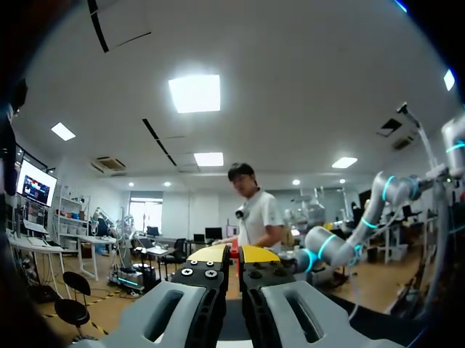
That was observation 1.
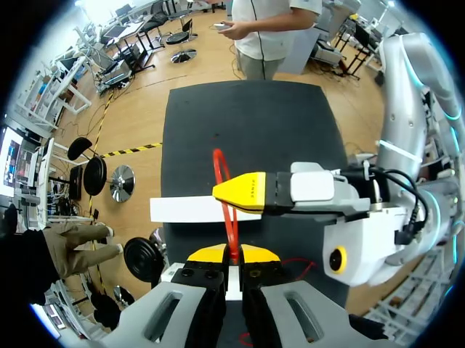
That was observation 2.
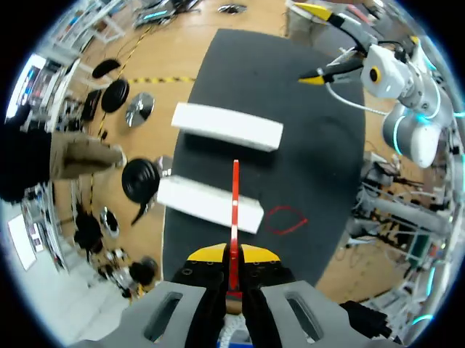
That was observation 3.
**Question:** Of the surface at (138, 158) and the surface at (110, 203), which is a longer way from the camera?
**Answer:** The surface at (110, 203)

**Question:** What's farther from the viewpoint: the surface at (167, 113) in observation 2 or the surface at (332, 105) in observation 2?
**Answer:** The surface at (332, 105) in observation 2

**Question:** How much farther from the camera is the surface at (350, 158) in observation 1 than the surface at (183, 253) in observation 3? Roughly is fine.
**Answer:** 293 cm

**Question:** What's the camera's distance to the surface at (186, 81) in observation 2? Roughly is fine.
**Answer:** 144 cm

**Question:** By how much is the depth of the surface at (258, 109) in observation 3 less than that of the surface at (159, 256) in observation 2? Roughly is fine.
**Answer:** 32 cm

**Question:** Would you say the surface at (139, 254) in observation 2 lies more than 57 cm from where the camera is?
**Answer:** Yes

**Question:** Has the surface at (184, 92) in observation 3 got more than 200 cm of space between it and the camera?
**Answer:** No

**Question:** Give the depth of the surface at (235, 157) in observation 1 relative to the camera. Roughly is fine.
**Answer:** 334 cm

